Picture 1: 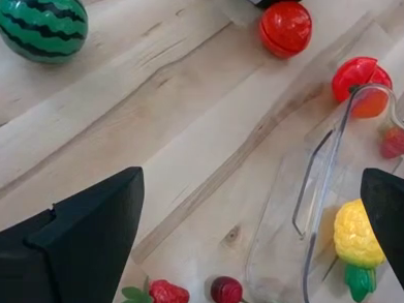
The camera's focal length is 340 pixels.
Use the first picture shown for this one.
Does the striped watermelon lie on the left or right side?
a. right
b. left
b
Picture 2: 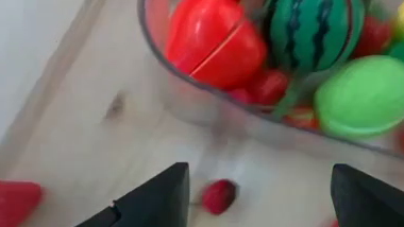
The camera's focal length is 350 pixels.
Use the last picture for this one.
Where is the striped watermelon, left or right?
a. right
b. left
a
